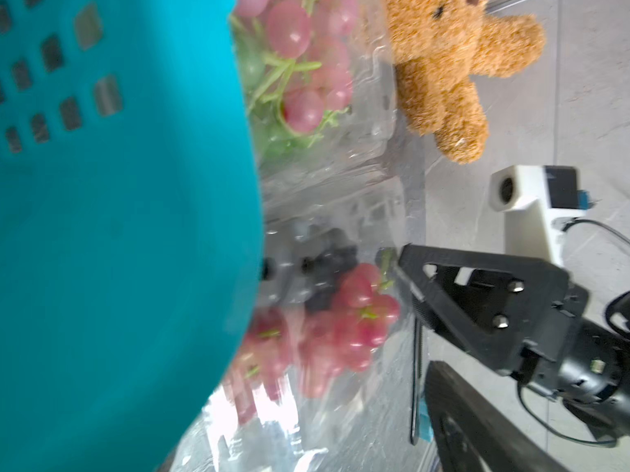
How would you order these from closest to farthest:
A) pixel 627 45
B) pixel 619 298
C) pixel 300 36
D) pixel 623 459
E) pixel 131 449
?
pixel 131 449
pixel 300 36
pixel 619 298
pixel 627 45
pixel 623 459

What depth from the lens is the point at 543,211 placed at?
7.56 inches

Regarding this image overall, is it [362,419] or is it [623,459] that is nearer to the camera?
[362,419]

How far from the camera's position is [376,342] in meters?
0.166

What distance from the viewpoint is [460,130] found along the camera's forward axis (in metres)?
0.390

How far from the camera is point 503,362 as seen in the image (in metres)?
0.154

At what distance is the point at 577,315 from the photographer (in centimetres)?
16.0

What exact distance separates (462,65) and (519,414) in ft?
1.873

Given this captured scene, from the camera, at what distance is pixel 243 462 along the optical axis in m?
0.184

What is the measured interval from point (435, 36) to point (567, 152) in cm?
31.8

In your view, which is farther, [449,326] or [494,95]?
[494,95]

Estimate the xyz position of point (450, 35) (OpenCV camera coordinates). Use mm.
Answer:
(127, -178, 258)

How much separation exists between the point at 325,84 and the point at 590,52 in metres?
0.496

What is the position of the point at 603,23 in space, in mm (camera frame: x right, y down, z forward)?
(390, -269, 375)

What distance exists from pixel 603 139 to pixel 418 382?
44.0cm

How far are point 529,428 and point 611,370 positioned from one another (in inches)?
18.44

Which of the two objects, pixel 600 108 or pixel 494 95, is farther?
pixel 494 95

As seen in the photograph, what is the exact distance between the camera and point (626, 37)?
1.204ft

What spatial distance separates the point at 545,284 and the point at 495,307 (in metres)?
0.026

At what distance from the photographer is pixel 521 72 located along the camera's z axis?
0.435 metres

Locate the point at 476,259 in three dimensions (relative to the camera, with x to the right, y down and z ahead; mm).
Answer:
(96, 13, 167)

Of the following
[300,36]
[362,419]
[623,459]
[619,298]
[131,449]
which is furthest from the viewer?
[623,459]

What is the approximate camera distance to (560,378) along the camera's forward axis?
0.602ft
